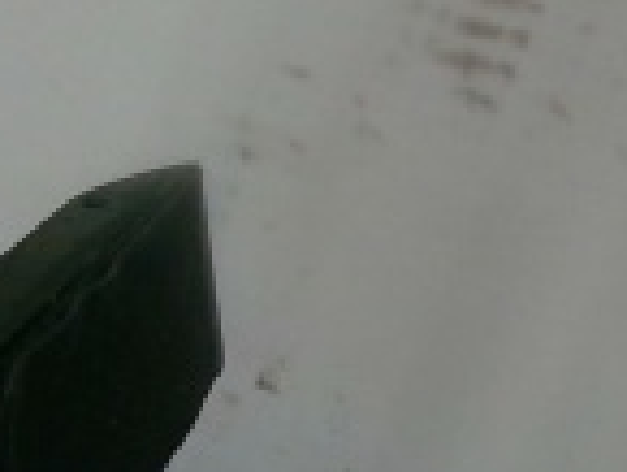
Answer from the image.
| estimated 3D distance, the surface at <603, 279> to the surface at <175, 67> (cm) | 15.7 |
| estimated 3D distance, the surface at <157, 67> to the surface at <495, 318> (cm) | 13.9 |
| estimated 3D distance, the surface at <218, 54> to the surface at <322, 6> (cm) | 3.8 |
